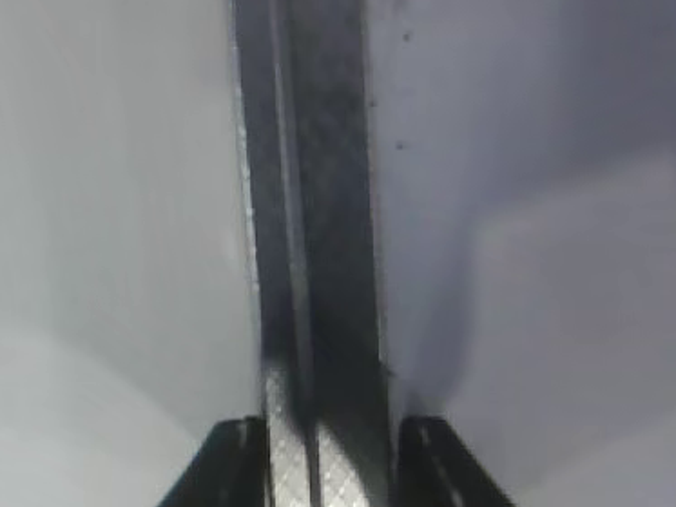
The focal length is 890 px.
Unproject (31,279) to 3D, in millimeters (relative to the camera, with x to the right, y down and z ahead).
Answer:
(-37, 3, 108)

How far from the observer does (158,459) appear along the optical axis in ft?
0.378

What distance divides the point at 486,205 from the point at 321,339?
0.087ft

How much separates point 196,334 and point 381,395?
0.082 ft

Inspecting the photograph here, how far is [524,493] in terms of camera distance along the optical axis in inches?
4.73

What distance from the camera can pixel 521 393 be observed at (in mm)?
117

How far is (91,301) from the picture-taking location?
0.110 metres

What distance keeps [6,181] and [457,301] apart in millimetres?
57

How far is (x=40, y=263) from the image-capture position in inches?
4.24

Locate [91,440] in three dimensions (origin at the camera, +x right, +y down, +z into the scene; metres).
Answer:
(-0.032, 0.024, 0.114)

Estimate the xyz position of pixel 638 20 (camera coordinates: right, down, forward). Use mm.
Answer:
(35, -27, 106)

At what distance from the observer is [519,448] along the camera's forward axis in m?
0.119

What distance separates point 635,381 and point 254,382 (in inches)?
1.96

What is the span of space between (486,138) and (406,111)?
0.034ft

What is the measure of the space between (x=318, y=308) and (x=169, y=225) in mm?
21

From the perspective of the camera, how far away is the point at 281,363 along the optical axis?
0.113 m

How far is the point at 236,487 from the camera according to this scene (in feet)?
0.316

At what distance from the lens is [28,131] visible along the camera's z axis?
4.08 inches
